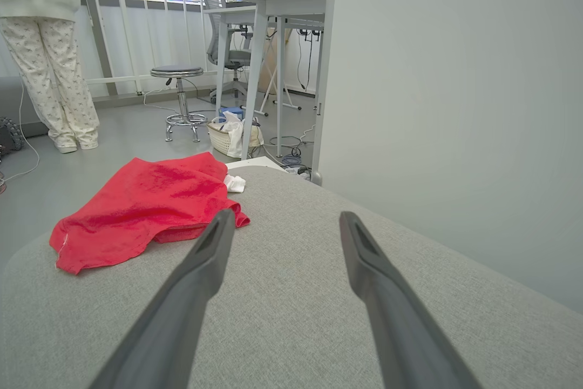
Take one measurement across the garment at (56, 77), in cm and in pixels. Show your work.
Actual span ≈ 29.6 cm
Opposite edges: (27, 91), (81, 67)
Apparent span = √((81 - 27)² + (91 - 67)²) = 59 px
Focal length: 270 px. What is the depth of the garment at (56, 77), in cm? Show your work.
Depth = focal length · actual span / apparent span = 270 · 29.6 / 59 = 135.5 cm
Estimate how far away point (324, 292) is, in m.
0.29
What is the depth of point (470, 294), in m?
0.30
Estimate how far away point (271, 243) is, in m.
0.37
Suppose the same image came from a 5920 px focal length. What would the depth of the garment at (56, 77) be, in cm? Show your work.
Depth = focal length · actual span / apparent span = 5920 · 29.6 / 59 = 2970.0 cm
